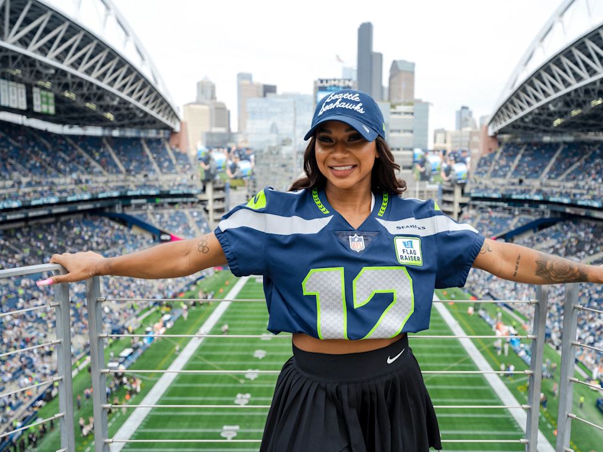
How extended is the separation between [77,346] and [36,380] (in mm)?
2044

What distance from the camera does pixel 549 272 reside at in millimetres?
1730

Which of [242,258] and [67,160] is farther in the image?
[67,160]

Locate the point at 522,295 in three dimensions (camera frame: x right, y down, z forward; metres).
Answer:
(9.23, 2.90, 18.72)

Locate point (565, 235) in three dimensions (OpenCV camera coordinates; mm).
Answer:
(14528, 536, 24540)

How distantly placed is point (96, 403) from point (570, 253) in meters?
24.8

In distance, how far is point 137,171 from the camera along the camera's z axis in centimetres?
3309

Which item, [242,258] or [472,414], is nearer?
[242,258]

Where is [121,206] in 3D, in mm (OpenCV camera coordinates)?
(-11698, -1293, 31329)

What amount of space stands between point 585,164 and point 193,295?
2413 cm

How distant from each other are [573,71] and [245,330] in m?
18.9

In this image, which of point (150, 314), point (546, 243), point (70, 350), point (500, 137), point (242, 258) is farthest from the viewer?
point (500, 137)

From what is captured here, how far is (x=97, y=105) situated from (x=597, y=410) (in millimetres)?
25022

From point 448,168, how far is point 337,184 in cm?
3819

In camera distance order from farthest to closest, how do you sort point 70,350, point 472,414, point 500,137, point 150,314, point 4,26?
point 500,137
point 150,314
point 4,26
point 472,414
point 70,350

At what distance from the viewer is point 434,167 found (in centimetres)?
3967

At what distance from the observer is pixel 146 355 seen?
1436cm

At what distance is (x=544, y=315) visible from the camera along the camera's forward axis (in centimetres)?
209

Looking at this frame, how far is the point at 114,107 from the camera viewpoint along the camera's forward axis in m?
26.0

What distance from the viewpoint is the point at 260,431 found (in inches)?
404

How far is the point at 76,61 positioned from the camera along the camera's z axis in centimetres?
2174

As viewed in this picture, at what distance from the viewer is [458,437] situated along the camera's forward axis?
10.00 metres

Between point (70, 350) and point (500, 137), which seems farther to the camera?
point (500, 137)
